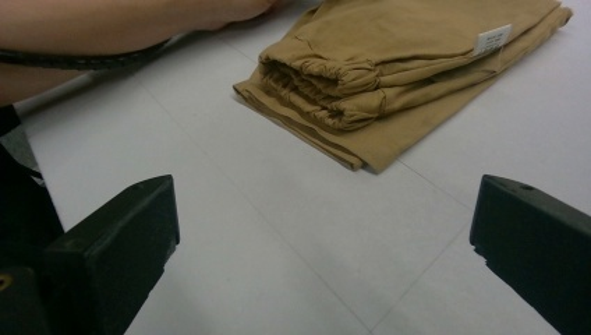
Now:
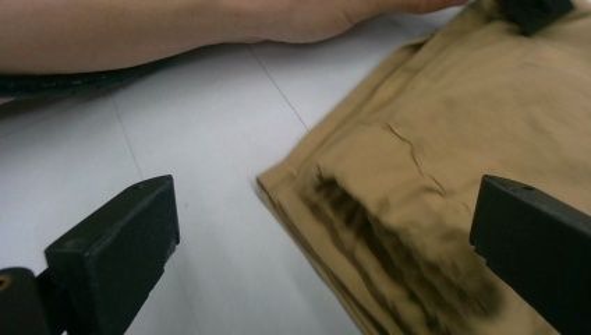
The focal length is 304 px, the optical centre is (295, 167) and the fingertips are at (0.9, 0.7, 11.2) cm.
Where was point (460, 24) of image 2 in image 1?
out of view
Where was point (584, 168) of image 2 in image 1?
[407, 40]
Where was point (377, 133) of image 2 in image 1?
[289, 40]
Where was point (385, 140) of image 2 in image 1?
[293, 42]
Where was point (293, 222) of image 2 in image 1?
[257, 99]
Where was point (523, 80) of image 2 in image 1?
[369, 8]
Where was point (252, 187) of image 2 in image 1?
[232, 97]
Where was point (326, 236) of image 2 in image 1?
[276, 102]
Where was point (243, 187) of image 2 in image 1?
[226, 99]
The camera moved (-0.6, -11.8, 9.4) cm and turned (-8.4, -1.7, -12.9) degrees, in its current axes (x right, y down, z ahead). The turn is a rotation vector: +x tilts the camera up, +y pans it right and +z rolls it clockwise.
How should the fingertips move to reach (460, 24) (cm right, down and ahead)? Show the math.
Same point in image 1: out of view, so can't triangulate
Estimated depth ≈ 17.7 cm
Right of the camera = (x - centre x) * depth / focal length = (460 - 295) * 17.7 / 304 = 9.6 cm
Down from the camera = (y - centre y) * depth / focal length = (24 - 167) * 17.7 / 304 = -8.3 cm
Offset = (right, down, depth) - fingertips = (9.6, -8.3, 17.7) - (0.9, 0.7, 11.2) = (8.7, -9.0, 6.5) cm
Is that point where the fingertips would close? no
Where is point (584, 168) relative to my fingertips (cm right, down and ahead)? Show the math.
Same point in image 1: (407, 40)
Lens distortion: small
Without the rotation = (407, 40) rotated by (8.4, 1.7, 12.9) degrees = (459, 15)
Shift in y = 15 - 168 = -153 px
Pixels from centre = 15 - 167 = -152 px
Depth = (focal length * move down - pixels from centre * move ahead) / shift = (304 * (-11.8) - (-152) * 9.4) / (-153) = (-3587.2 - (-1428.8)) / (-153) = -2158.4 / (-153) = 14.1 cm
Right of the camera ≈ 13.6 cm
Down from the camera ≈ 0.1 cm
Offset = (right, down, depth) - fingertips = (13.6, 0.1, 14.1) - (0.9, 0.7, 11.2) = (12.7, -0.6, 2.9) cm
Is that point where the fingertips would close? no
